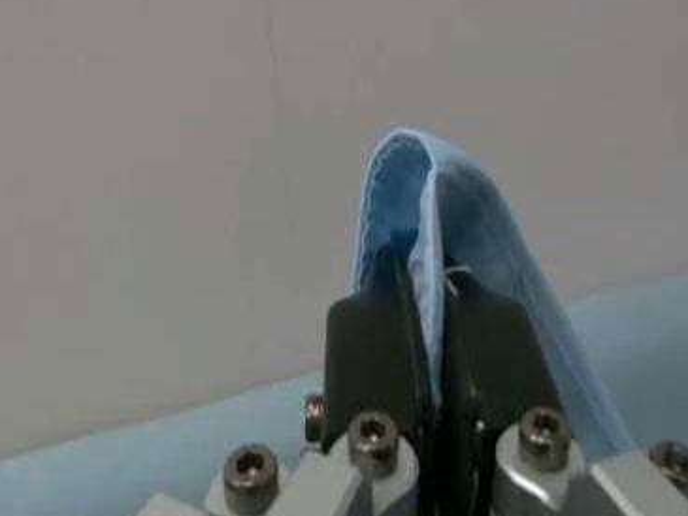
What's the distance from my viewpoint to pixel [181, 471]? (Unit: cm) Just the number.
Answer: 52.5
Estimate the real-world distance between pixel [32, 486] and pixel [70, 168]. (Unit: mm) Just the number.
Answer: 205
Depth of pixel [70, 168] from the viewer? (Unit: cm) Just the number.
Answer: 52.7
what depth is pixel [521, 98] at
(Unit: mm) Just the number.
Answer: 629
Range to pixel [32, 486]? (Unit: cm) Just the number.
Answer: 51.2
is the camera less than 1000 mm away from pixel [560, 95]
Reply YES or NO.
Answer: YES
